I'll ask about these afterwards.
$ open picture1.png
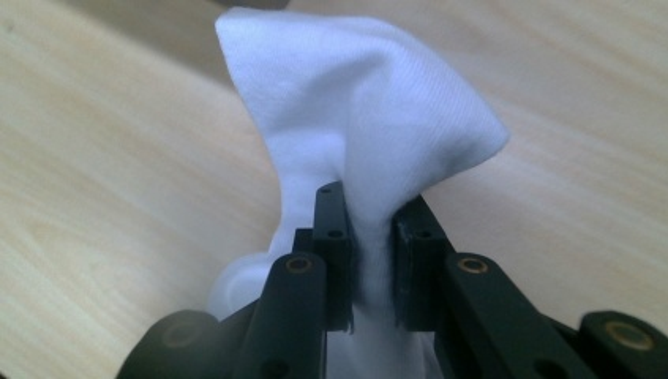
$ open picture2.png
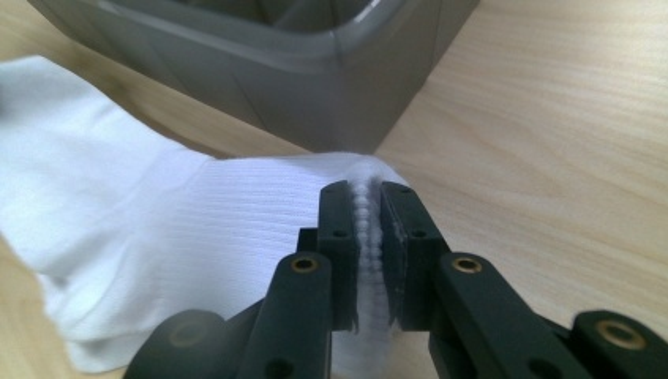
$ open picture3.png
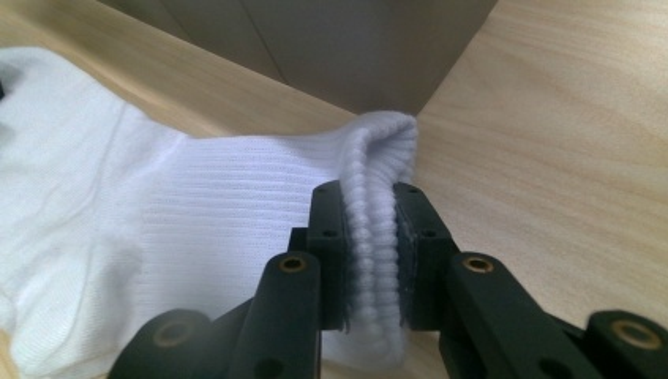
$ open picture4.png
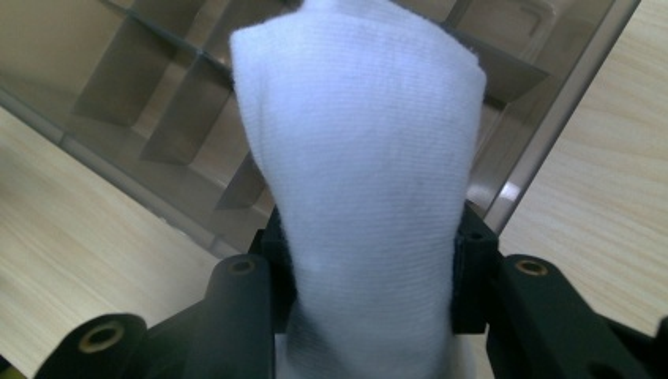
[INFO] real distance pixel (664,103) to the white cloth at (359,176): 24.8 centimeters.
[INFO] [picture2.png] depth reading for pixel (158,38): 15.3 centimeters.
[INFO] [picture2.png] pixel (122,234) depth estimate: 15.0 centimeters.
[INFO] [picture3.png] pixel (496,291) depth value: 6.1 centimeters.
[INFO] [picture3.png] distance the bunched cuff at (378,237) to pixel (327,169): 3.0 centimeters.
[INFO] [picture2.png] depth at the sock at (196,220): 14.5 centimeters.
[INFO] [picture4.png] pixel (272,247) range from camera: 6.5 centimeters.
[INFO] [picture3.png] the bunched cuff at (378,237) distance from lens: 8.5 centimeters.
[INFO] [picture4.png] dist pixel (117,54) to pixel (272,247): 22.4 centimeters.
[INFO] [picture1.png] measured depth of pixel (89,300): 16.3 centimeters.
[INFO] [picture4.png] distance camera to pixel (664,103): 20.4 centimeters.
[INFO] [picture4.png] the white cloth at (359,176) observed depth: 5.6 centimeters.
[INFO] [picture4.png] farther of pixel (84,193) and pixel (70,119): Pixel (84,193).
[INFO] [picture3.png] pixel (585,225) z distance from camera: 10.4 centimeters.
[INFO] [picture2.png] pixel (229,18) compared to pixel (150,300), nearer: Pixel (229,18).
